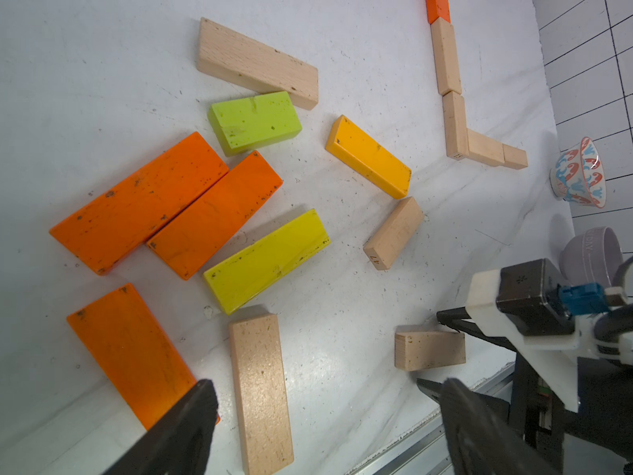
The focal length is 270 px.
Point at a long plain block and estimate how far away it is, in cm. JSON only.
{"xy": [261, 392], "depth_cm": 16.9}
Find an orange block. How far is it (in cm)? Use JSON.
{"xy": [129, 351], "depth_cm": 13.6}
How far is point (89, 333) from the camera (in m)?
0.129
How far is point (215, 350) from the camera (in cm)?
16.9
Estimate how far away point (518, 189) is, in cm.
42.3
